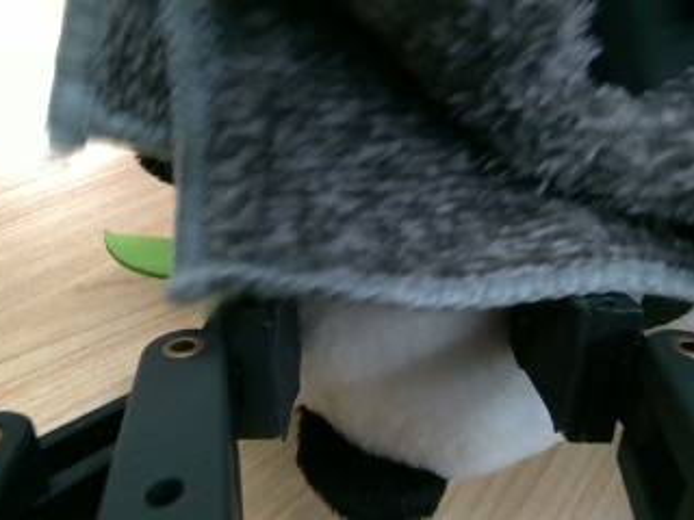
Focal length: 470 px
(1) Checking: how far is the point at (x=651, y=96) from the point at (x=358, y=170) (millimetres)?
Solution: ~45 mm
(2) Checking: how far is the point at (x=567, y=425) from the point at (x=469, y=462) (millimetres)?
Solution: ~31 mm
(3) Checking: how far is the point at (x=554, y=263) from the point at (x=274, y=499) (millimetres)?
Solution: ~109 mm
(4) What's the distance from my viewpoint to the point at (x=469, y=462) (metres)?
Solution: ~0.096 m
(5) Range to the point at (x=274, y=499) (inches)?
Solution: ~5.4 in
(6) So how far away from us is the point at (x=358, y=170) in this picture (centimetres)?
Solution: ~7.4 cm
